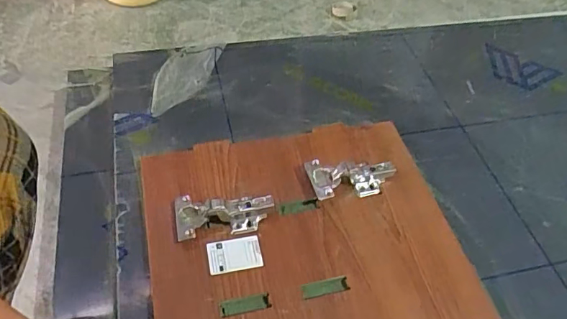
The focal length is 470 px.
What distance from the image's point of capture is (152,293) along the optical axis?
0.51m

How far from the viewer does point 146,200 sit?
0.59 meters

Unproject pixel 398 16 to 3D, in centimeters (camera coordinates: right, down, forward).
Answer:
(25.2, -31.5, 102.8)

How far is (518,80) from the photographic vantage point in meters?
0.76

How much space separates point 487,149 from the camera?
0.67 meters

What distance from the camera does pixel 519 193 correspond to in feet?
2.05

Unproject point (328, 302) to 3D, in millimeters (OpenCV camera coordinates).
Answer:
(49, 155, 507)

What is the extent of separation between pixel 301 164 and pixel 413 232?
0.531 feet

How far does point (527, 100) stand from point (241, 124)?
1.467ft

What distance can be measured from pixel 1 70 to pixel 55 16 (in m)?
0.17

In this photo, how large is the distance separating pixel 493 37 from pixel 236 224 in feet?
1.89

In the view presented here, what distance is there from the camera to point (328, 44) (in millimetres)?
786

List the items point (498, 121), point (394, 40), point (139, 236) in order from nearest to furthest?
point (139, 236)
point (498, 121)
point (394, 40)

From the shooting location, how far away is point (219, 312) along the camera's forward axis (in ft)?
1.63

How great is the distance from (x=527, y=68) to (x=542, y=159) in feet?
0.62

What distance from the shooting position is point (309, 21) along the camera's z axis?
1007 millimetres

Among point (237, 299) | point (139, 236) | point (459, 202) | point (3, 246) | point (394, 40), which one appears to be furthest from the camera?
point (394, 40)

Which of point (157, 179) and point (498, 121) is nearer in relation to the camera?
point (157, 179)

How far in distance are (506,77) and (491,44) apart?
0.249ft

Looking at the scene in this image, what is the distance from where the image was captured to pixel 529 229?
0.59 m

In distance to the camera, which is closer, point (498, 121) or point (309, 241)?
point (309, 241)

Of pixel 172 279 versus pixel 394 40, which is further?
pixel 394 40

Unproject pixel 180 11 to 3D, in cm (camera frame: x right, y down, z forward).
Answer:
(-21.7, -31.4, 99.0)
